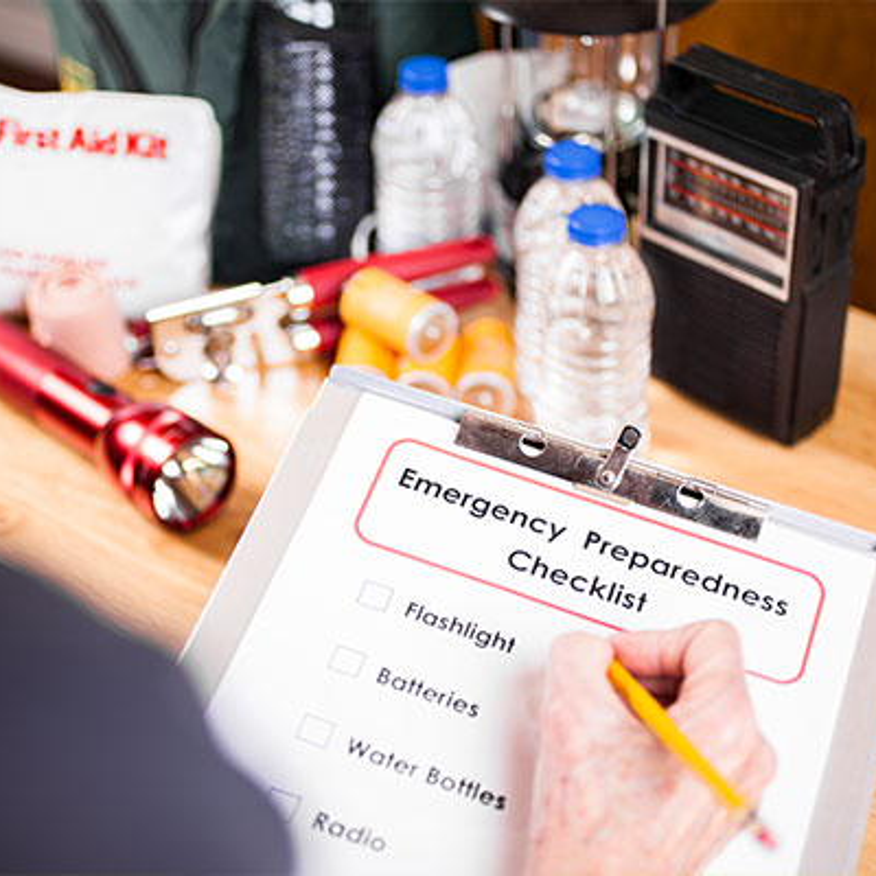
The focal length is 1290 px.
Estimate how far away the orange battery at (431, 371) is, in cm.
102.2
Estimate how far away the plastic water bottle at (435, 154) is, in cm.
114.7
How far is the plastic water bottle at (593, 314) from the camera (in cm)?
97.9
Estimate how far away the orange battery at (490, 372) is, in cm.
101.7
